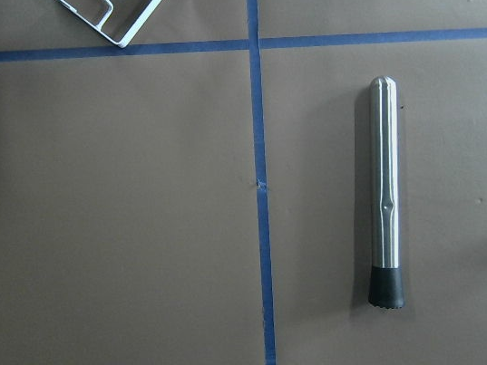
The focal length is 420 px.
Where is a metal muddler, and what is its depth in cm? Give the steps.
Pixel: (386, 288)
Edge pixels: (386, 77), (386, 307)
Size in pixels = 307 - 77 = 230 px
Actual size: about 20.6 cm
Distance = focal length * actual size / size in pixels = 420 * 20.6 / 230 = 37.6 cm
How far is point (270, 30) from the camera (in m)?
0.397
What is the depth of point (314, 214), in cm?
39.7
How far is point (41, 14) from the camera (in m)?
0.392
